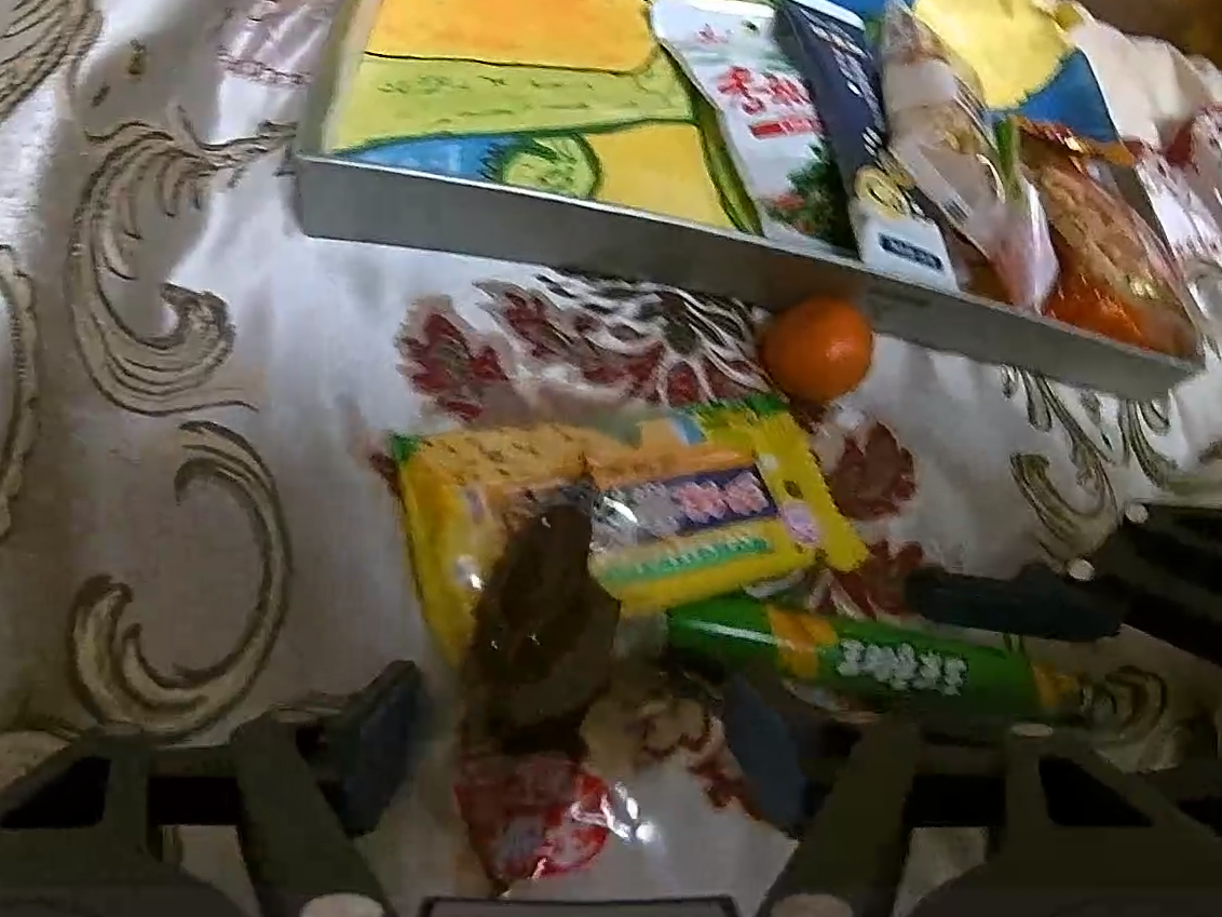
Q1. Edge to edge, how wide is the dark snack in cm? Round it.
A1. around 3 centimetres

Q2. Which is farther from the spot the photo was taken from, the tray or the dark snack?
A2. the tray

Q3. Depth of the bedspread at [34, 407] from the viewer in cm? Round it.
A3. around 14 centimetres

